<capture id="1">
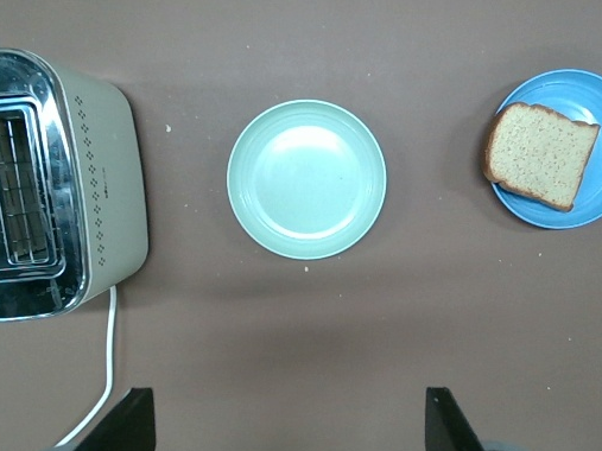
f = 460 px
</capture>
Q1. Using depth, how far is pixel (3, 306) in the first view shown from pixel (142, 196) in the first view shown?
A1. ~19.7 cm.

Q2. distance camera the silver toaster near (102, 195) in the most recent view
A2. ~47.2 cm.

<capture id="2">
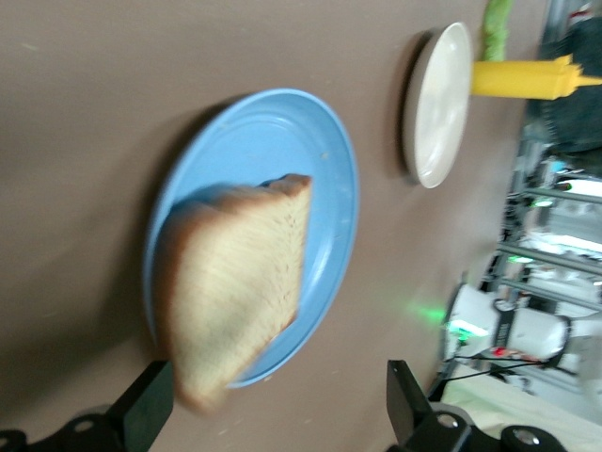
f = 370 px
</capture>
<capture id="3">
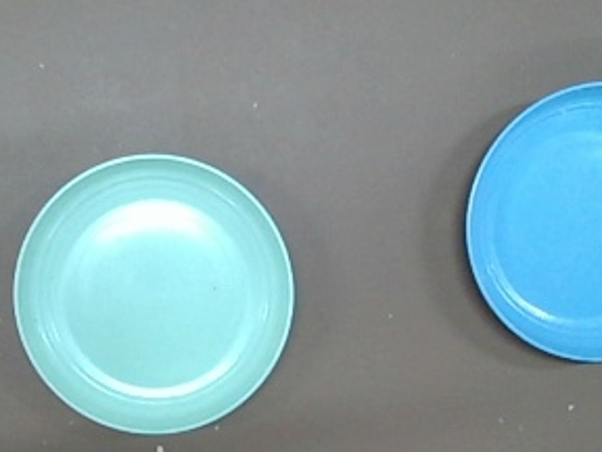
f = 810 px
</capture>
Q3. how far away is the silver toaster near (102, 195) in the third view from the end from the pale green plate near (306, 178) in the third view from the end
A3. ~23.9 cm.

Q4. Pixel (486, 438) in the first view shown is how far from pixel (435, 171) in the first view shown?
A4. ~38.5 cm.

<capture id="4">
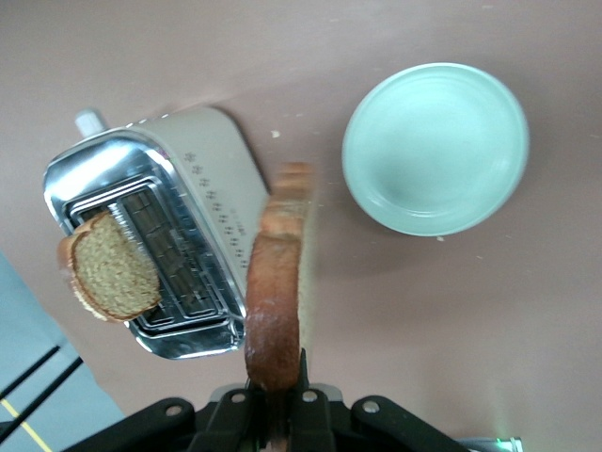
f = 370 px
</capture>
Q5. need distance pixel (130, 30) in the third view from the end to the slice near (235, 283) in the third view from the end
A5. ~13.0 cm.

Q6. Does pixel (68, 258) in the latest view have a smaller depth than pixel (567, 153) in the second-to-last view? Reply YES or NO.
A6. YES.

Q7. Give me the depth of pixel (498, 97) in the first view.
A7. ~57.2 cm.

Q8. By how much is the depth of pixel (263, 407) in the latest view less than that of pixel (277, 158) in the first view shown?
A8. 45.4 cm.

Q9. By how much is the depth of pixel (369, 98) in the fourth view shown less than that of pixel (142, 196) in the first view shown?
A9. 18.4 cm.

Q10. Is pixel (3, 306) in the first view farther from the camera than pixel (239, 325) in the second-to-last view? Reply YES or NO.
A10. NO.

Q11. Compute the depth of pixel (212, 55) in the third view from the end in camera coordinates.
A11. ~20.0 cm.

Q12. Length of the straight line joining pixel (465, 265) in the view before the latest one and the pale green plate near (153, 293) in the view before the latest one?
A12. ~22.9 cm.

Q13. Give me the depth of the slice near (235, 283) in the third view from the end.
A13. ~19.7 cm.

